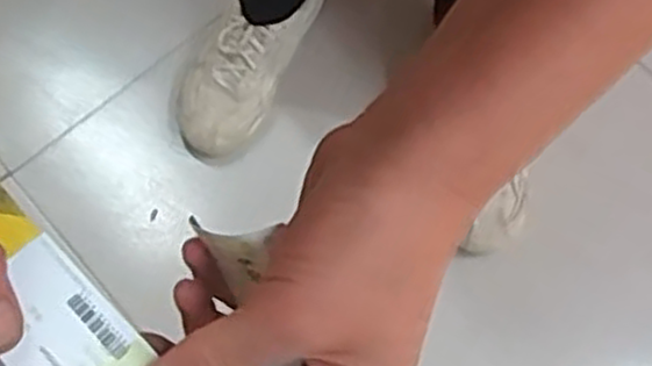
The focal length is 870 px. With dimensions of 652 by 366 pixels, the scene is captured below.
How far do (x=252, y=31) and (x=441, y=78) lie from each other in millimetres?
628

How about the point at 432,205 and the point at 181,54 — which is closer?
the point at 432,205

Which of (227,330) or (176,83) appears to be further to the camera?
(176,83)

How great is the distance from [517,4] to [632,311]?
0.749m

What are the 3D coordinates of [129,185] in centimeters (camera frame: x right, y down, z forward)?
(-20.5, 0.2, 89.1)

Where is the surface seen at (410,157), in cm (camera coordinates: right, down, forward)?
(2.4, -0.7, 25.5)

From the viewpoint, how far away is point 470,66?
262 mm

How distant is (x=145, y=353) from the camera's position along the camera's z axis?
272mm

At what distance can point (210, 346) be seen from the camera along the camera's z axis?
0.855 ft

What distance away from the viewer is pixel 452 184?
10.19 inches

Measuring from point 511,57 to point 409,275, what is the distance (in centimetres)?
6.9

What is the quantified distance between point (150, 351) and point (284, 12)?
2.075 ft

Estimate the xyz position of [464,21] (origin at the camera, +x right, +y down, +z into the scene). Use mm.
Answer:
(42, -50, 279)

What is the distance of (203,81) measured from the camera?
887mm

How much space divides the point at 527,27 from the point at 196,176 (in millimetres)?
679

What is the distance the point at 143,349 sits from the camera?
0.892 feet

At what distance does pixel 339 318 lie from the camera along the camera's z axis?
25.4cm

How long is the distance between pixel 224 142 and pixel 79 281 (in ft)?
2.020

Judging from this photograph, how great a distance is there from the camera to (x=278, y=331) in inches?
9.91

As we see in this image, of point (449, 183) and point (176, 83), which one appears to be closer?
point (449, 183)

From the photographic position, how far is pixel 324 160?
287 mm
